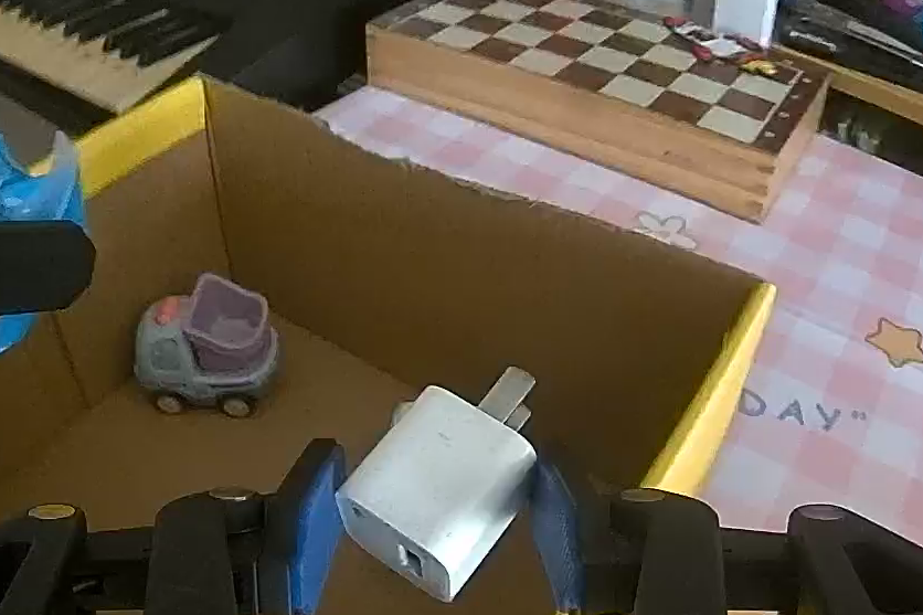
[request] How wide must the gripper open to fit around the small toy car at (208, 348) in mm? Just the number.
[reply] 58
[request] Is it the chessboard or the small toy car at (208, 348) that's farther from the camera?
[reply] chessboard
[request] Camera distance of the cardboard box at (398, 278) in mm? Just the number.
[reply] 306
